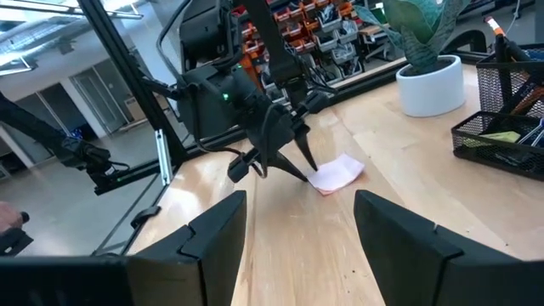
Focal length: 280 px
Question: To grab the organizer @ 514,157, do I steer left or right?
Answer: Hmm, right.

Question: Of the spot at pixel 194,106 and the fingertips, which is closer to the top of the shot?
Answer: The spot at pixel 194,106 is nearer the top of the shot than the fingertips.

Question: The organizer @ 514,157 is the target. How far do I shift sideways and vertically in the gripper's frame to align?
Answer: Move the gripper 0.243 m to the right and 0.048 m down.

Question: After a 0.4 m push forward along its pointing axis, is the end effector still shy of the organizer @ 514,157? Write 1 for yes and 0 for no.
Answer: 0

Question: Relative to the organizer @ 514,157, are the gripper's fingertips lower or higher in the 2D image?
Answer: In the 2D image, the gripper's fingertips appear lower than the organizer @ 514,157.

